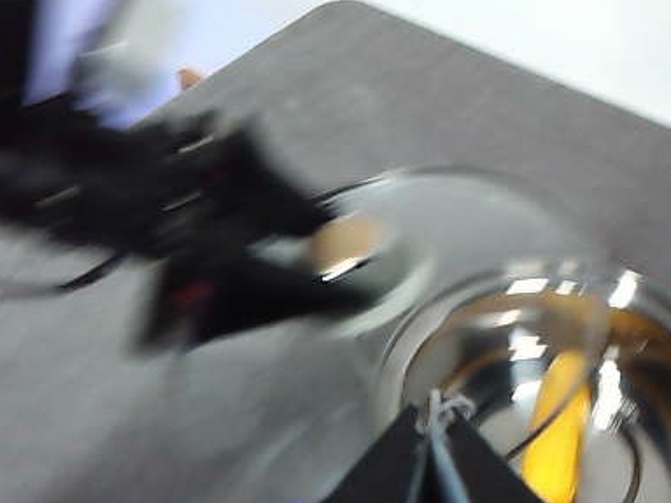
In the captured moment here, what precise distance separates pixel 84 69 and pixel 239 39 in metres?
1.12

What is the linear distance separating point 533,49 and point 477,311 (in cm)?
47.9

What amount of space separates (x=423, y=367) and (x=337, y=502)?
482 mm

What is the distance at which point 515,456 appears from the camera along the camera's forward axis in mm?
578

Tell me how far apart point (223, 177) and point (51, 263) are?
0.50 meters

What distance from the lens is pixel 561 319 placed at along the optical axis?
0.58 m

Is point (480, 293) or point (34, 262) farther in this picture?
point (34, 262)

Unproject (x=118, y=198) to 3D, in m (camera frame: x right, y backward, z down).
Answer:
(-0.101, -0.389, -0.024)

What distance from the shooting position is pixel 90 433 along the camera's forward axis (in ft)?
2.35

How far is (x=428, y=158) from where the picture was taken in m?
0.88

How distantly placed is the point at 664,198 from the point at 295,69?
0.49 meters

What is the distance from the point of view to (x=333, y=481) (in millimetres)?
641

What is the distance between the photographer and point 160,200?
0.40m

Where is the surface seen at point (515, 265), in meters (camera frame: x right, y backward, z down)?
(0.134, -0.577, 0.010)

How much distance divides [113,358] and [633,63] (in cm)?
61.5

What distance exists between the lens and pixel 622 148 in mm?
834

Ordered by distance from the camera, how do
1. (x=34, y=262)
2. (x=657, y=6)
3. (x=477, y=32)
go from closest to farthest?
(x=657, y=6), (x=34, y=262), (x=477, y=32)

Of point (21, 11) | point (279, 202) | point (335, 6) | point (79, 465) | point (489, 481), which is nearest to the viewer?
point (489, 481)

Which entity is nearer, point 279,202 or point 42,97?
point 42,97

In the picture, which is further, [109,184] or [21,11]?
[109,184]

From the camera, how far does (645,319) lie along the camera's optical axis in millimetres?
521

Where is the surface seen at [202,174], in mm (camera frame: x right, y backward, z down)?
(-67, -414, -39)

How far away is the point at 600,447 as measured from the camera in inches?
22.41
